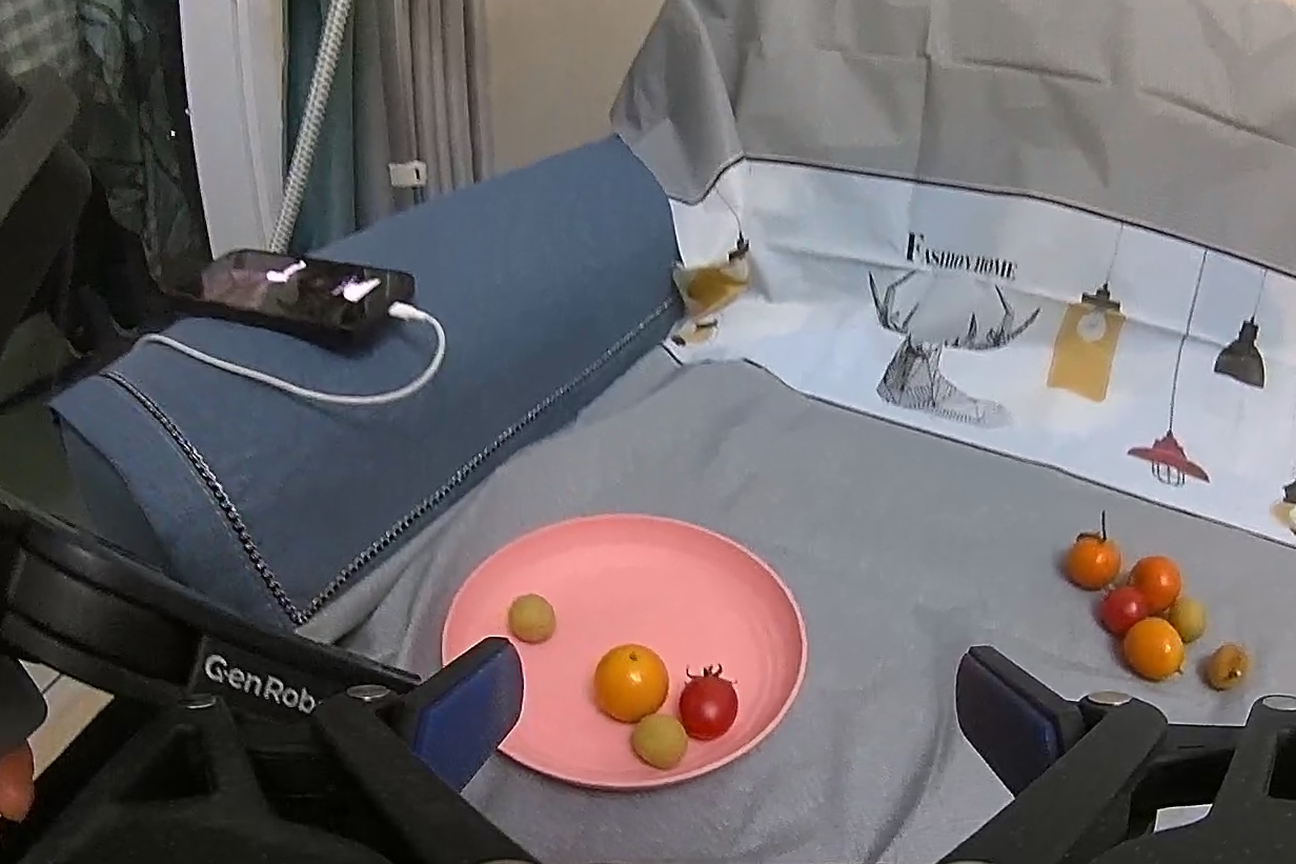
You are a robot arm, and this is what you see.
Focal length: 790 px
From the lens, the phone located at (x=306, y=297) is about 16 inches away.
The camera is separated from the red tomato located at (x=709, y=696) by 15 inches.
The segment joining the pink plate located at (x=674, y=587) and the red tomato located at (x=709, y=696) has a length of 4 inches.
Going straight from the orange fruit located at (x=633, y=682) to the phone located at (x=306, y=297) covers 12 inches.
